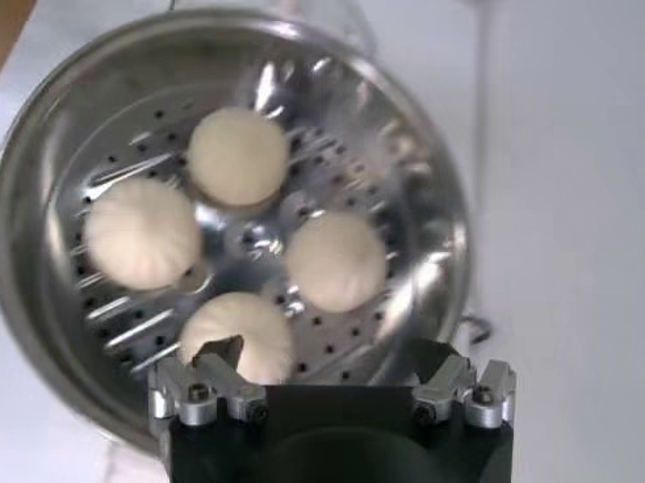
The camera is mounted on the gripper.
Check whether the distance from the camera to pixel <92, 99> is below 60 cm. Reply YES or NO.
YES

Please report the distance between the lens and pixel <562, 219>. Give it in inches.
22.0 in

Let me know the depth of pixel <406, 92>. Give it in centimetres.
33.0 cm

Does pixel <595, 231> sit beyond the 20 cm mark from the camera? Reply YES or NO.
YES

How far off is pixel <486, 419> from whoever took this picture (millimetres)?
147 mm

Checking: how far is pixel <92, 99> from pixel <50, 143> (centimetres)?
4.5 cm

